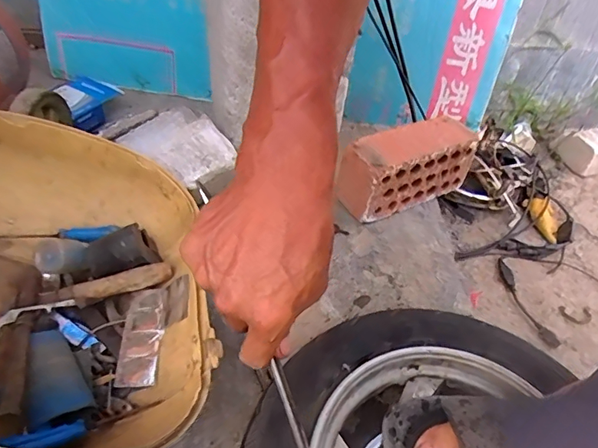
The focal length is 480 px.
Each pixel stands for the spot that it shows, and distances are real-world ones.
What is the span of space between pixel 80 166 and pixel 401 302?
475 mm

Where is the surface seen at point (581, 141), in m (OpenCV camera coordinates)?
(0.948, -0.277, 1.564)

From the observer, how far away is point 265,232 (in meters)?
0.296

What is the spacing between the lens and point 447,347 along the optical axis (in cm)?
50.7

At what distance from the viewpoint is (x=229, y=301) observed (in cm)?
29.6

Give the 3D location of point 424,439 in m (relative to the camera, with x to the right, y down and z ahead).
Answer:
(0.107, 0.184, 0.402)

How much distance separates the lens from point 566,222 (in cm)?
140.9

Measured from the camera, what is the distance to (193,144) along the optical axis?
722 mm

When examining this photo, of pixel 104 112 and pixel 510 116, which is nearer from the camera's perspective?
pixel 104 112

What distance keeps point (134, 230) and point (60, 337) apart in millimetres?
149

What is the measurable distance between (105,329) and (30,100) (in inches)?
14.45

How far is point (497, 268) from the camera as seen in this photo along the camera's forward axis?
4.151 feet

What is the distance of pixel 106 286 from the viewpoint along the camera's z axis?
1.890ft

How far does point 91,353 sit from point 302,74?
0.405 metres

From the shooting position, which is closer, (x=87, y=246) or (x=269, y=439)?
(x=269, y=439)

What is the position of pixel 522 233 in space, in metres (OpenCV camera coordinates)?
(0.644, 0.028, 1.350)

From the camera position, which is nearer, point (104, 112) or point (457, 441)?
point (457, 441)

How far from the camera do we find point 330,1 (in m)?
0.308

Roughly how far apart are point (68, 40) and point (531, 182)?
1299mm

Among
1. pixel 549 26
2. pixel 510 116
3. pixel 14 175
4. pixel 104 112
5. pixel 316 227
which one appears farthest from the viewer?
pixel 510 116

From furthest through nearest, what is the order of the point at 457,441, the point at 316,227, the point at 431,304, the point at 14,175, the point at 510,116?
1. the point at 510,116
2. the point at 431,304
3. the point at 14,175
4. the point at 457,441
5. the point at 316,227

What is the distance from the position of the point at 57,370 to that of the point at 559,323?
1.096m

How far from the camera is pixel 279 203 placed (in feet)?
0.968
